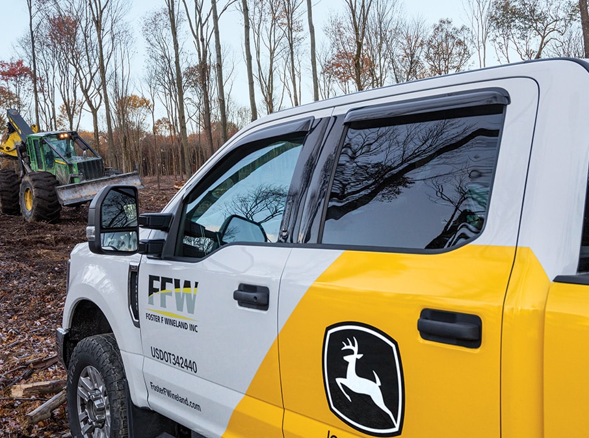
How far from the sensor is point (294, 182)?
232 cm

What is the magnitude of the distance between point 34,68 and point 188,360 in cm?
3498

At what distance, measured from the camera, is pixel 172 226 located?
2825 mm

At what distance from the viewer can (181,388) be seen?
267cm

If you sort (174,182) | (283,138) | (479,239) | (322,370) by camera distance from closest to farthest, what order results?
(479,239)
(322,370)
(283,138)
(174,182)

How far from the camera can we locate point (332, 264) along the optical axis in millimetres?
1980

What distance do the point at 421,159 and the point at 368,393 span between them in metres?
0.81

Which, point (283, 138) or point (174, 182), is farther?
point (174, 182)

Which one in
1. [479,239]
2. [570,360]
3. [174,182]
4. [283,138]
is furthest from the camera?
[174,182]

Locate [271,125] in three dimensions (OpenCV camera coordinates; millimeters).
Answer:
(-107, -437, 2567)

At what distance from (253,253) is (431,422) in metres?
1.03

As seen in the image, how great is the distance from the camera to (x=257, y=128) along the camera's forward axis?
104 inches

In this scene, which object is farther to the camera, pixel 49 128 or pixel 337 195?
pixel 49 128

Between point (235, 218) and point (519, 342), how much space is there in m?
1.52

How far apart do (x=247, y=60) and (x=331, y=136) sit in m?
17.4

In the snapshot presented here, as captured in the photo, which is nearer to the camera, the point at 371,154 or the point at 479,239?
the point at 479,239

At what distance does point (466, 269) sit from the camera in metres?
1.60

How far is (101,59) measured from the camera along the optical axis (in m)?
26.1

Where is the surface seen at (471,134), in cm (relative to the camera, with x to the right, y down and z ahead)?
(57, -27, 179)

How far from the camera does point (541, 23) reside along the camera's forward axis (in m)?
31.2

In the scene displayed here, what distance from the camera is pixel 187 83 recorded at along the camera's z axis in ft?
131

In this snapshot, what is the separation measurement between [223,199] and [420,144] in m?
1.11

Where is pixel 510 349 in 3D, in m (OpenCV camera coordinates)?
(0.55, 0.34, 1.42)
